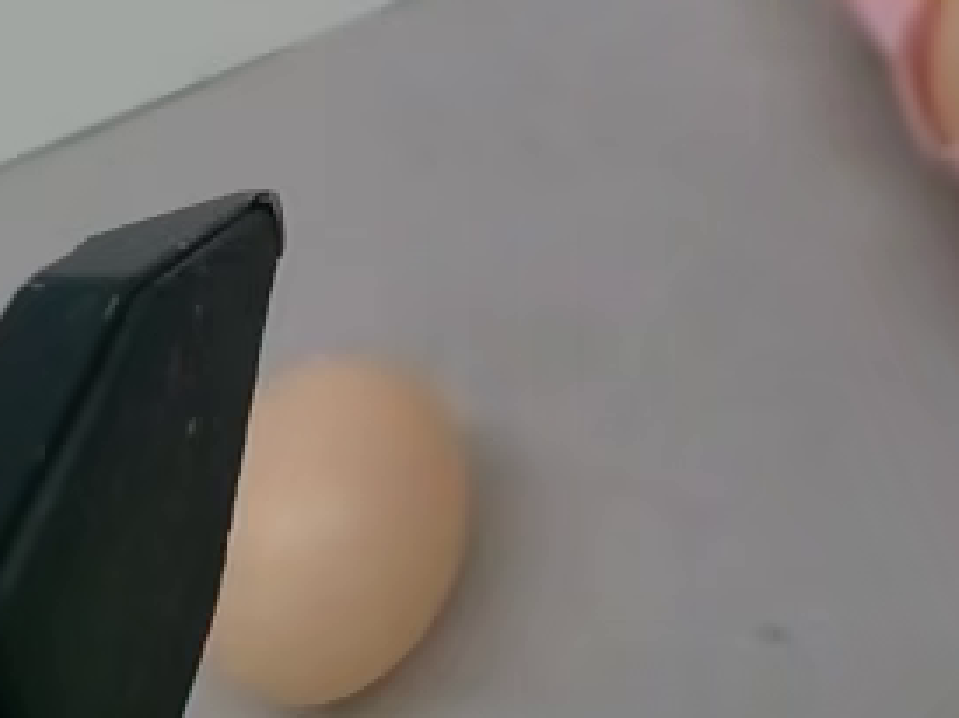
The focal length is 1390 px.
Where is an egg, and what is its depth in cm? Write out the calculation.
Location: (341, 530)
Opposite edges: (319, 709), (381, 361)
Size in the image = √((381 - 319)² + (709 - 361)²) = 353 px
Actual size ≈ 4.6 cm
Distance = focal length · actual size / size in the image = 1390 · 4.6 / 353 = 18.1 cm
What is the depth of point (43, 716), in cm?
6.3
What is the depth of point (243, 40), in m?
0.287
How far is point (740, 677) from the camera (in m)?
0.181
